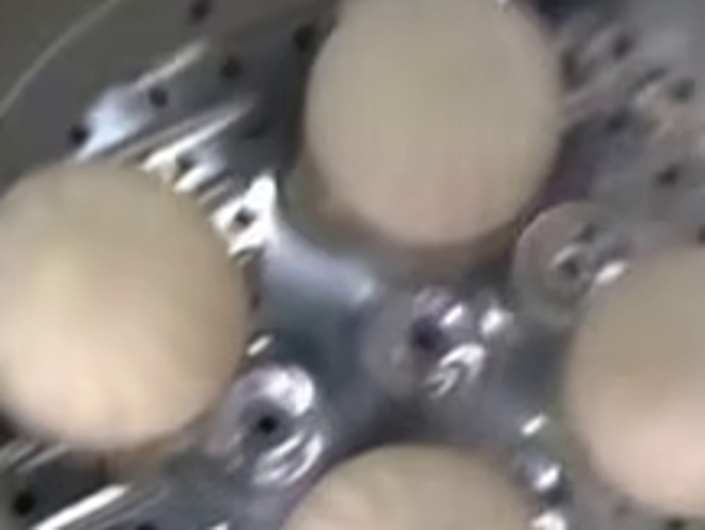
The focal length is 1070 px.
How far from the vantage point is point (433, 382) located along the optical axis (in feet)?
0.992

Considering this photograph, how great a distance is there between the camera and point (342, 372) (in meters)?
0.302

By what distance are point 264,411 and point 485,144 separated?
0.313 ft

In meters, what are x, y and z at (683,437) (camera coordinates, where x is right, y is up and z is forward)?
(0.086, -0.044, 0.266)

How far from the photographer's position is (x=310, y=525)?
0.837 feet

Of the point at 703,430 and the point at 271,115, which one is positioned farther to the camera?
the point at 271,115

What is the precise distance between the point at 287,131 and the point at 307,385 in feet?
0.258

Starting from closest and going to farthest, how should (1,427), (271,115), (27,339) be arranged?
1. (27,339)
2. (1,427)
3. (271,115)

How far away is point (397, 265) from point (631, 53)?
0.104 m

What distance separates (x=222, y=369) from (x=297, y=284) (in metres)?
0.046

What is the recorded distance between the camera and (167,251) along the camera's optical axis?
267 mm

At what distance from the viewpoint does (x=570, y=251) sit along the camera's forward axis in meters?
0.314

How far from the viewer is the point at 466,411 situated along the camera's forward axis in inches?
11.77

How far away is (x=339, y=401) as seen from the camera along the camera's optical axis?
11.80 inches

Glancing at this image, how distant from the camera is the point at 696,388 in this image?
264 millimetres

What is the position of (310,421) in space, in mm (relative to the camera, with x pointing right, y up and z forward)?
(-11, -44, 298)

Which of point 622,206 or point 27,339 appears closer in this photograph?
point 27,339
